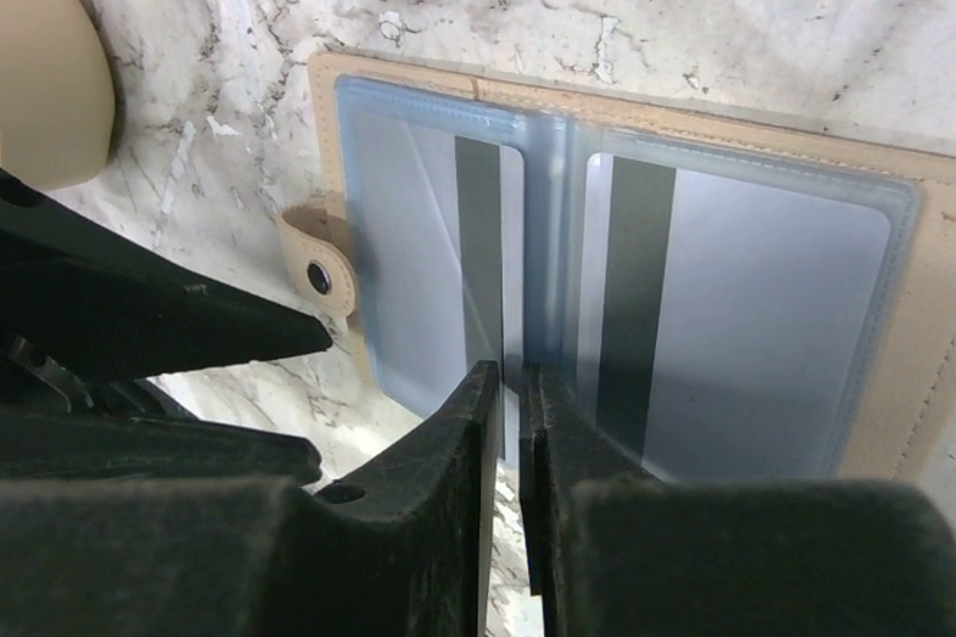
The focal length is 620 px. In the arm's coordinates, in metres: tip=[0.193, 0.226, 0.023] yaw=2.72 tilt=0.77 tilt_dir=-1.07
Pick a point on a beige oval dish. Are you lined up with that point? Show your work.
Beige oval dish: at (19, 71)
Spot straight below the gripper: (545, 351)
Gap right in the image ≈ -0.196 m
Gap up in the image ≈ 0.060 m
Image right, in the arm's axes = (cos(yaw), sin(yaw)) = (cos(2.72), sin(2.72)) = (-0.912, 0.409)
Image up, in the arm's axes = (-sin(yaw), cos(yaw)) = (-0.409, -0.912)
Move = gap right × image right + gap up × image up = -0.196 × (-0.912, 0.409) + 0.060 × (-0.409, -0.912) = (0.154, -0.135) m
New position = tip + move = (0.193, 0.226) + (0.154, -0.135) = (0.347, 0.091) m
Distance to move = √(0.154² + (-0.135)²) = 0.205 m
Lined up (within 0.02 m)? 0.205 ≥ 0.02, so no
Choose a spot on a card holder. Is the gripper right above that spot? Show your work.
Card holder: at (669, 263)
Spot straight below the gripper: (545, 351)
Gap right in the image ≈ 0.035 m
Gap up in the image ≈ 0.035 m
Image right, in the arm's axes = (cos(yaw), sin(yaw)) = (cos(2.72), sin(2.72)) = (-0.912, 0.409)
Image up, in the arm's axes = (-sin(yaw), cos(yaw)) = (-0.409, -0.912)
Move = gap right × image right + gap up × image up = 0.035 × (-0.912, 0.409) + 0.035 × (-0.409, -0.912) = (-0.046, -0.018) m
New position = tip + move = (0.193, 0.226) + (-0.046, -0.018) = (0.147, 0.208) m
Distance to move = √((-0.046)² + (-0.018)²) = 0.049 m
Lined up (within 0.02 m)? 0.049 ≥ 0.02, so no
